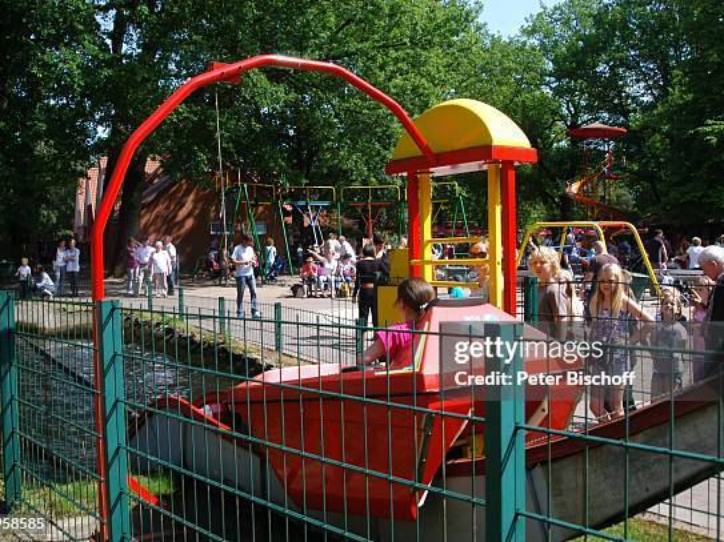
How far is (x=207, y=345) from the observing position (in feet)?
30.1

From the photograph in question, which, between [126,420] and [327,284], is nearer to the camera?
[126,420]

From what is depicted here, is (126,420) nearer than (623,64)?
Yes

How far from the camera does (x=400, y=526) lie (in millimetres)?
4370

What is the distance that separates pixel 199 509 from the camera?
5872 mm

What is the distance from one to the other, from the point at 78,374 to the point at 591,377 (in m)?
3.42

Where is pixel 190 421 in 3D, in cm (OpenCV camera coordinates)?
(-80, 70, 381)

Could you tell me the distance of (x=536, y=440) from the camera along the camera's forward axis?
163 inches

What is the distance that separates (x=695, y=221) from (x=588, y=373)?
29.8m

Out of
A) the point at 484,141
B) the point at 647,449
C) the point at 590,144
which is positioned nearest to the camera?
the point at 647,449

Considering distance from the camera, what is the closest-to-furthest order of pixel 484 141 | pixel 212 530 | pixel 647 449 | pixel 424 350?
pixel 647 449, pixel 424 350, pixel 212 530, pixel 484 141

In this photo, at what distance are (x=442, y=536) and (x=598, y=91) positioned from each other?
44.1m

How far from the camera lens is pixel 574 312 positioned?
23.4ft

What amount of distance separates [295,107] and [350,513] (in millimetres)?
23337

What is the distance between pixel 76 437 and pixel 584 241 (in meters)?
21.9

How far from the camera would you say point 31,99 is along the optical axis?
21.6 metres

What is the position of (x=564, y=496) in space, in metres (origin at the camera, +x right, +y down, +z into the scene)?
(0.92, 1.03, 3.74)

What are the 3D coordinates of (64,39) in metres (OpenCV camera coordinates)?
(-7.66, -5.98, 21.17)

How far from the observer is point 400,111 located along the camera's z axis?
27.6 feet

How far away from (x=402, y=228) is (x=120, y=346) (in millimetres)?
27250

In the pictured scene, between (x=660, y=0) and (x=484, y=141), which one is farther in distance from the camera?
(x=660, y=0)

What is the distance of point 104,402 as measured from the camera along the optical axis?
164 inches

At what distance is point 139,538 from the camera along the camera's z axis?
15.2 ft
